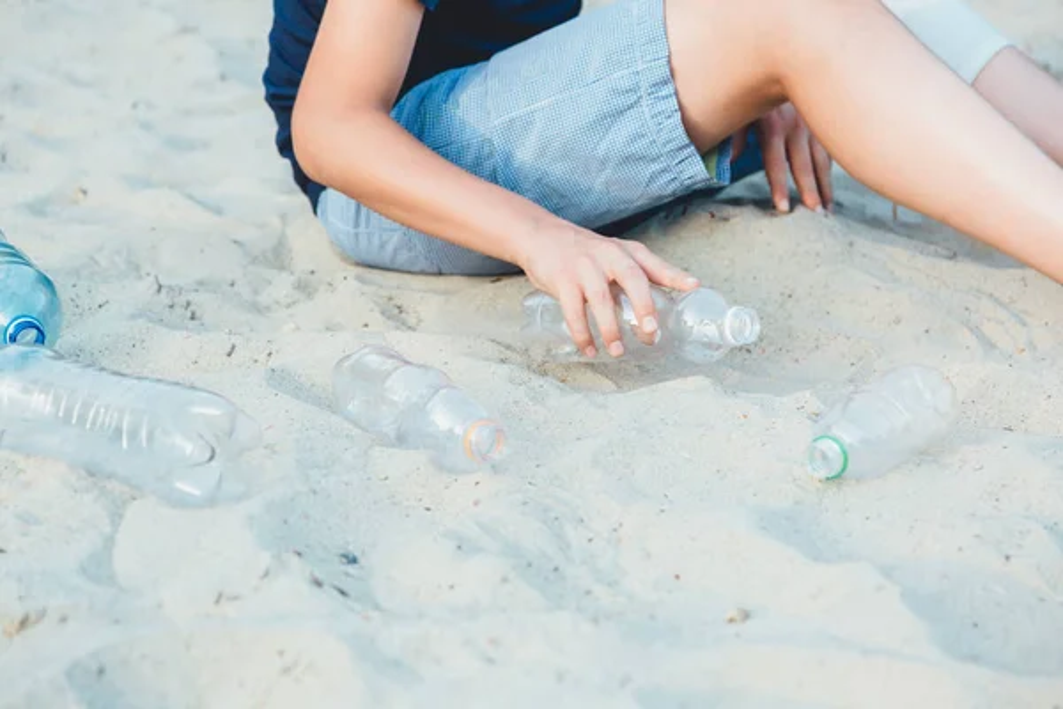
<question>Work out how far the plastic bottle seen at <675, 330> is from the bottle with green cap seen at <883, 424>. No need to be exact.</question>
<answer>0.3 meters</answer>
<question>Quick question, how long is the plastic bottle seen at <675, 330>? No need to be exact.</question>
<answer>0.2 meters</answer>
<question>The plastic bottle seen at <675, 330> less wide than 0.1 meters?</question>
<answer>yes</answer>
<question>width check, the bottle with green cap seen at <883, 424> vs 0.1 meters: is it wider</question>
<answer>no</answer>
